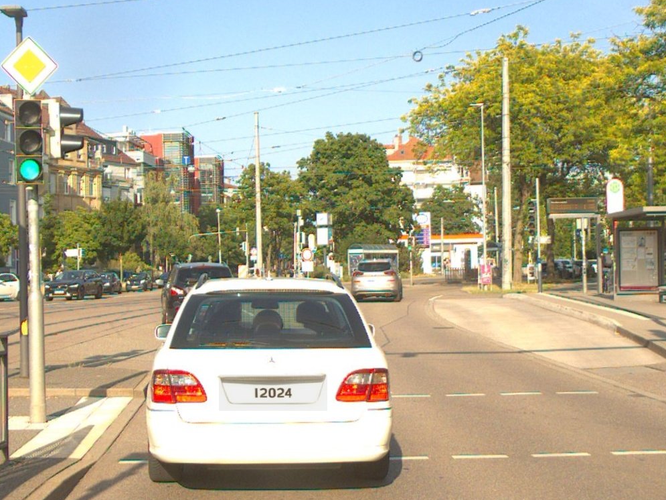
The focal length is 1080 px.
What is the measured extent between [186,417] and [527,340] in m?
15.0

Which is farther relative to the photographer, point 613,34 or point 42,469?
point 613,34

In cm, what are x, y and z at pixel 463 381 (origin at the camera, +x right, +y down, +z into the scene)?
(176, 169, 1467)

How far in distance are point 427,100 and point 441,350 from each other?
41.0 m

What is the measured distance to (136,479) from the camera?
26.3 ft

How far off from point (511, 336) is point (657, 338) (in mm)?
3952

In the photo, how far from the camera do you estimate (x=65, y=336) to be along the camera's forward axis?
949 inches

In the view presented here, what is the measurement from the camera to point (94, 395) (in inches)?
509

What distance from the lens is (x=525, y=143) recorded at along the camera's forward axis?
57.4 metres

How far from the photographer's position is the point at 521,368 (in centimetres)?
1626

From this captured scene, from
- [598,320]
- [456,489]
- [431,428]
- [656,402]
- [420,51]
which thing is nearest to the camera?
[456,489]

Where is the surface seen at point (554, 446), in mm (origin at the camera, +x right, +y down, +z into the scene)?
(1936, 1637, 9534)

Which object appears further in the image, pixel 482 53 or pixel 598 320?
pixel 482 53

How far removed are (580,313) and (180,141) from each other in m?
20.5

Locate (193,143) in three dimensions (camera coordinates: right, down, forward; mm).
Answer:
(-4811, -3514, 37203)

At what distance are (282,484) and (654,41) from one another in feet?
129

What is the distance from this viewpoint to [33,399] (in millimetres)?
12655

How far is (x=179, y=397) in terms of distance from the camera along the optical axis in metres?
6.88

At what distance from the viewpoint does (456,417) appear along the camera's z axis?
11.4 meters

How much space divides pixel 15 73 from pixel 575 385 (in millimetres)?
7875

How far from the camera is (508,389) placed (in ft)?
44.7

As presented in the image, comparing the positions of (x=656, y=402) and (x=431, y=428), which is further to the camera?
(x=656, y=402)

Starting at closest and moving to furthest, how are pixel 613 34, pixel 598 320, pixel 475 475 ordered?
pixel 475 475
pixel 598 320
pixel 613 34
